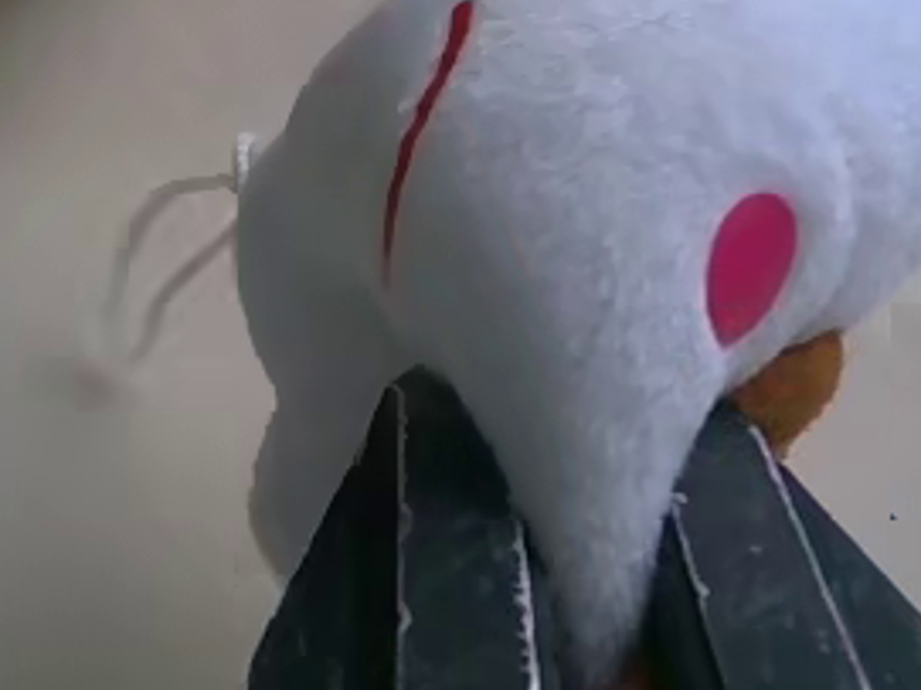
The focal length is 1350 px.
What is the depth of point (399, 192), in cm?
7.9
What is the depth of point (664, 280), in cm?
7.2
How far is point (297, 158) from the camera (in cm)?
9.3
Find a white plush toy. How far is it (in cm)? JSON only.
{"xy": [616, 161], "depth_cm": 7.4}
